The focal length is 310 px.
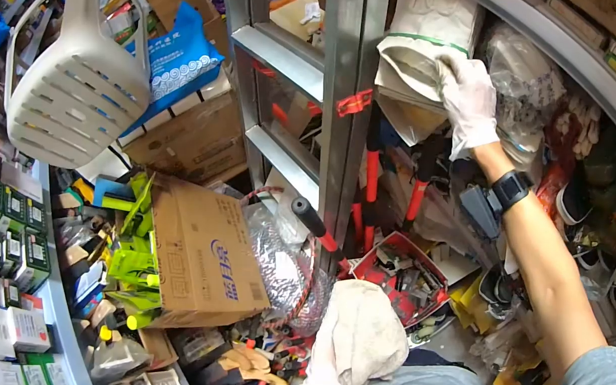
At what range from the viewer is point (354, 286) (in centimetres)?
41.9

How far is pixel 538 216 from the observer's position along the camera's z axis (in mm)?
284

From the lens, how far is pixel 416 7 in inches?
16.19

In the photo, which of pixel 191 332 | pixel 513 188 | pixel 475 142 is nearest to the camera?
pixel 513 188

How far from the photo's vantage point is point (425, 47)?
1.299 ft

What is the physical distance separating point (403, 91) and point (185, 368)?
3.617 ft

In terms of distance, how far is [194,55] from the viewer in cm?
66.7

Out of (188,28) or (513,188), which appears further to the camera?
(188,28)

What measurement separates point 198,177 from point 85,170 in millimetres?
413

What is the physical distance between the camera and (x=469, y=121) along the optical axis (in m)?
0.341

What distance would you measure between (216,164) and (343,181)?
1.677 ft

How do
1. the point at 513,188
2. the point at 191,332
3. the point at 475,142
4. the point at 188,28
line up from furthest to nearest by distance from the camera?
the point at 191,332 → the point at 188,28 → the point at 475,142 → the point at 513,188

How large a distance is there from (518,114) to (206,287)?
0.801 m

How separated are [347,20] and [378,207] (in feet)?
3.002

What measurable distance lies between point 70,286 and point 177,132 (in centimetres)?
60.5

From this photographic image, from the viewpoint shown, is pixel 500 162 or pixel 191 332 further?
pixel 191 332

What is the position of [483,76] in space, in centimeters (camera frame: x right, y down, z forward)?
(23.2, -15.4, 34.1)

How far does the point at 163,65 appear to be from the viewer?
0.672m

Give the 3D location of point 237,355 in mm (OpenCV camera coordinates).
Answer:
(-258, 597, 996)

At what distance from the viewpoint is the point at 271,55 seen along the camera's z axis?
1.891 ft

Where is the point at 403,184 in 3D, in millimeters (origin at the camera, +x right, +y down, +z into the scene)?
(353, -28, 1100)

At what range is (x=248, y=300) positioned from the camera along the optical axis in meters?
0.878
